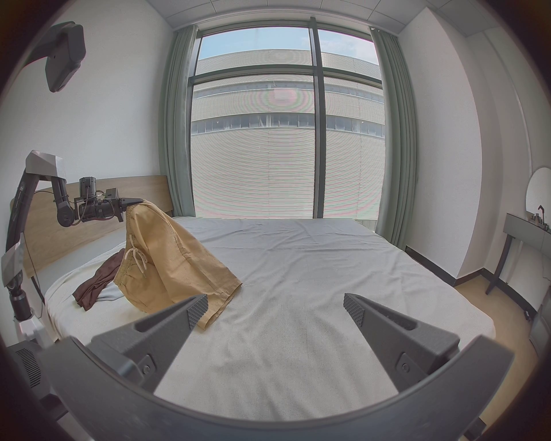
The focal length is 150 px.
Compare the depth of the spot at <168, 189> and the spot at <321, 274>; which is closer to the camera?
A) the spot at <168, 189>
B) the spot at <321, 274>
B
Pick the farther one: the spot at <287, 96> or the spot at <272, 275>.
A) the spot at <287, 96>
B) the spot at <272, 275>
A
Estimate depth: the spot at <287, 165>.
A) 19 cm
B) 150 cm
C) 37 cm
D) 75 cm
B
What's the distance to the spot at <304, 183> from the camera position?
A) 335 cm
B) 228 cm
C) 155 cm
C
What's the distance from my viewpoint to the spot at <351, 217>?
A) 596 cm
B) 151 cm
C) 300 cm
B
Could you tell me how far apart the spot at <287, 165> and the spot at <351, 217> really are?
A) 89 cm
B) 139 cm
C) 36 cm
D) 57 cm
A
